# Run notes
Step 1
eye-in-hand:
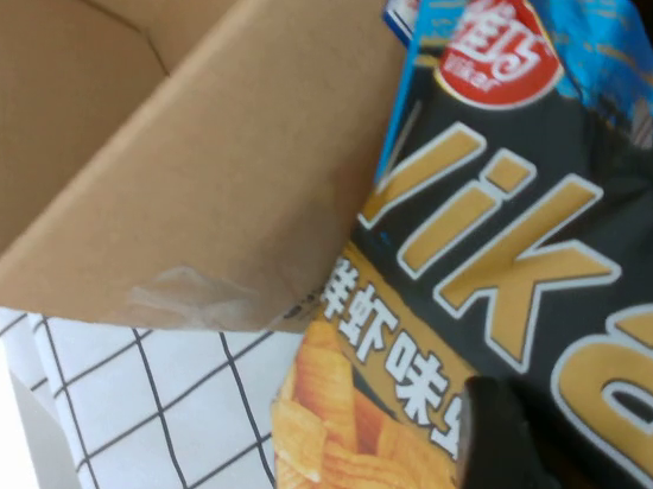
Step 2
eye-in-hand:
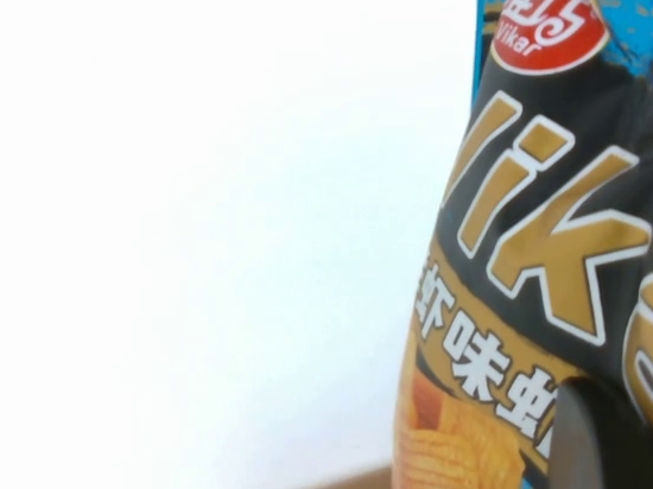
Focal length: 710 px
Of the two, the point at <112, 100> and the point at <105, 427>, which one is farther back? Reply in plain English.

The point at <105, 427>, it's more distant.

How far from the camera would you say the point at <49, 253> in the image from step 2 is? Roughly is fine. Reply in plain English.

Around 464 mm.

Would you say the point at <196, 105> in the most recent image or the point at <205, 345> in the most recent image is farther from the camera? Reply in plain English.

The point at <205, 345> in the most recent image is further away.

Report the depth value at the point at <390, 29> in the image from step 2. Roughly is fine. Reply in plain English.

Approximately 434 mm.

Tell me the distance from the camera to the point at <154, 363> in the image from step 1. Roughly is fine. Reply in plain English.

Depth: 366 mm.

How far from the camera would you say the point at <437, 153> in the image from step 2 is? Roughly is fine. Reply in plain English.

Somewhere near 470 mm.

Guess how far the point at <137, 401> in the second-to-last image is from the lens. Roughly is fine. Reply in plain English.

The point at <137, 401> in the second-to-last image sits about 366 mm away.

